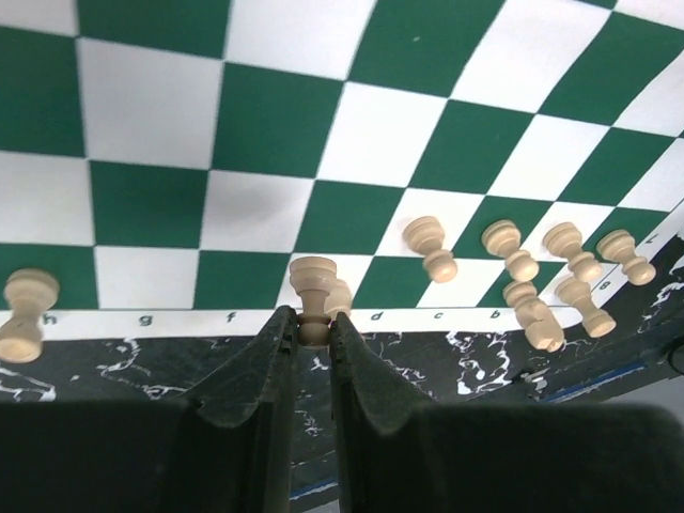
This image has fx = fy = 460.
- Tell me how far into the scene pixel (620,332) sits, measured from the camera. Answer in centimeters. Roughly is fine.
- 33 centimetres
- Camera distance of pixel (99,250) in centimeters? Roughly is fine.
- 16 centimetres
- Where along the depth axis is pixel (424,60), counting from the camera in centimeters? Roughly is fine.
- 14 centimetres
- What's the camera's distance to pixel (499,110) in centimeters? Roughly is fine.
- 16 centimetres
- Is pixel (21,238) or pixel (14,371) the nearer one?
- pixel (21,238)
- Estimate how far from the lens pixel (308,169) is. Answer in centimeters. Roughly is fine.
- 16 centimetres
